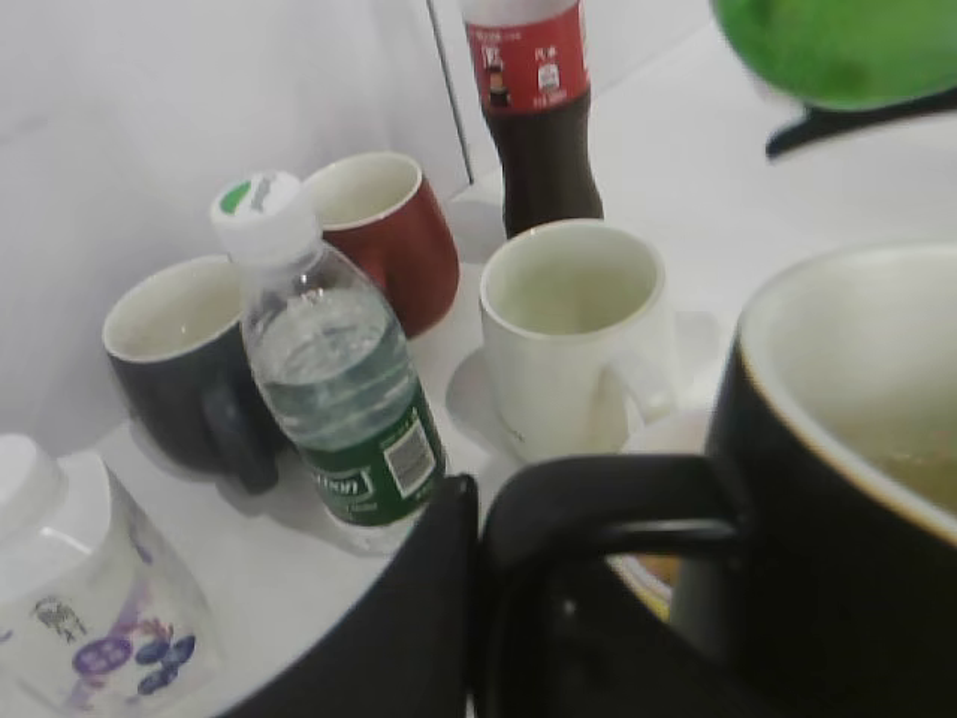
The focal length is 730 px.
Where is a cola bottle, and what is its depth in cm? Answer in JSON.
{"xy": [537, 112], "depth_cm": 37.6}
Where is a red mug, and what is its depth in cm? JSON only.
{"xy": [391, 231], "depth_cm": 39.2}
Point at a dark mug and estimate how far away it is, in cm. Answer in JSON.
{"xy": [181, 361], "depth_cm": 32.1}
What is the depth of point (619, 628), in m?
0.075
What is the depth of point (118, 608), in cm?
26.0
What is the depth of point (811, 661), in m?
0.079
